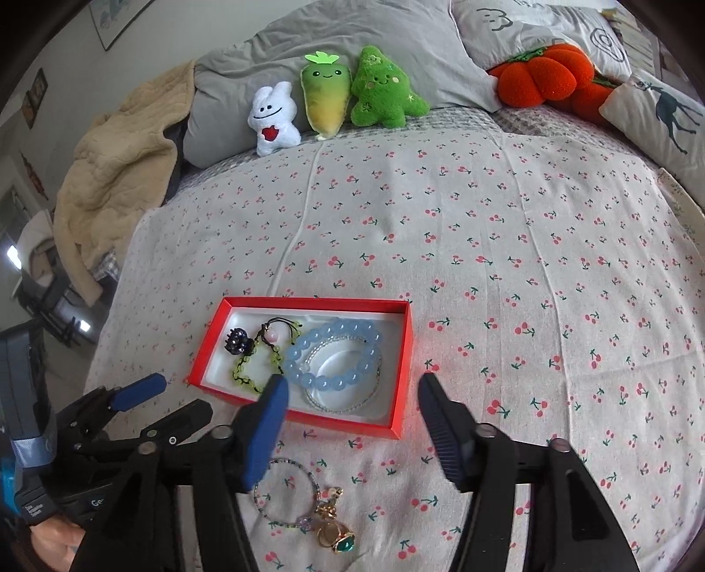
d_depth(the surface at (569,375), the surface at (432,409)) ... 7.8 centimetres
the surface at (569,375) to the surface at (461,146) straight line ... 33.4 centimetres
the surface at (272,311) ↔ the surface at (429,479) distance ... 19.1 centimetres
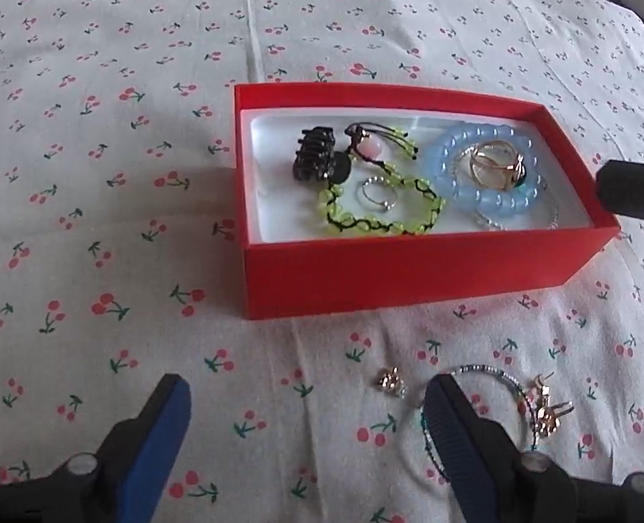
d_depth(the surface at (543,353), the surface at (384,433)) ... 2.6 centimetres
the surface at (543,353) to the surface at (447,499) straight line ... 8.8 centimetres
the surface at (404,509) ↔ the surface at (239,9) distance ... 36.7 centimetres
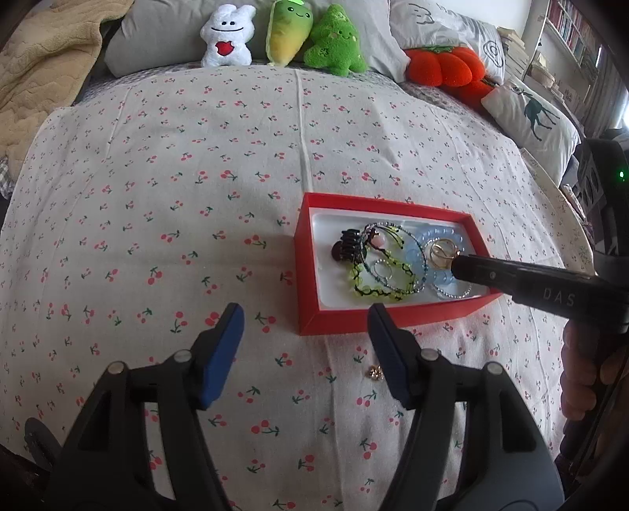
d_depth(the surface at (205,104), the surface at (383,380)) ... 12.3 centimetres
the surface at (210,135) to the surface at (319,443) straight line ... 34.7 centimetres
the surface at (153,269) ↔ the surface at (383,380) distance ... 20.6 centimetres
